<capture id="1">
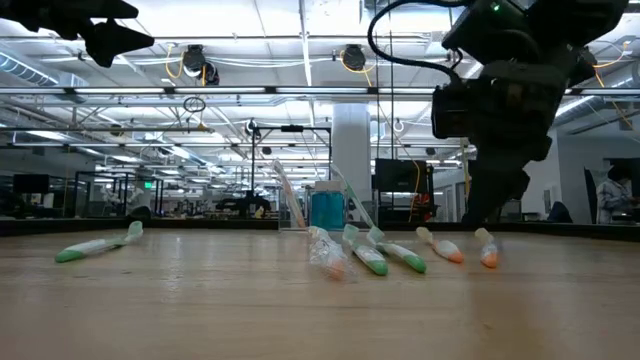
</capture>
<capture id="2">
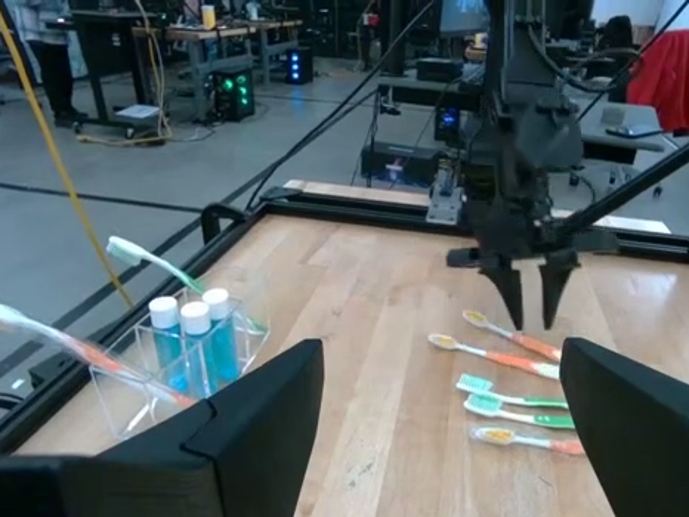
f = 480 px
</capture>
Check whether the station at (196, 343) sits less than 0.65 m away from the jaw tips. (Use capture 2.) Yes
